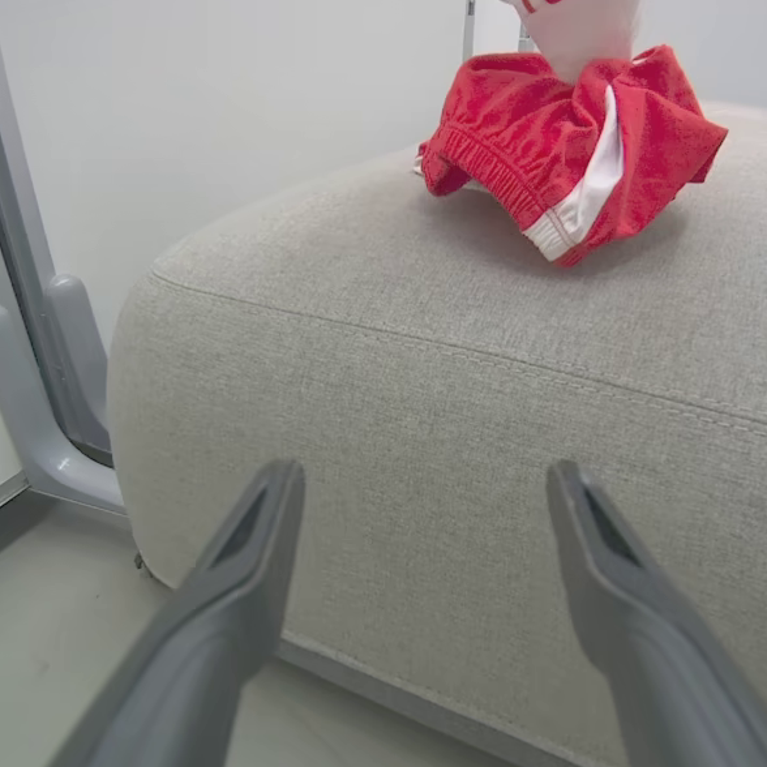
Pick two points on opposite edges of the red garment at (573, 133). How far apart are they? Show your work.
Physical span ≈ 12.5 cm
Endpoints: (462, 69), (675, 192)
Apparent span = sqrt((675 - 462)^2 + (192 - 69)^2) = 246 px
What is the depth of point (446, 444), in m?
0.297
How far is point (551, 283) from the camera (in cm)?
31.1
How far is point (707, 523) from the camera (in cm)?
26.0
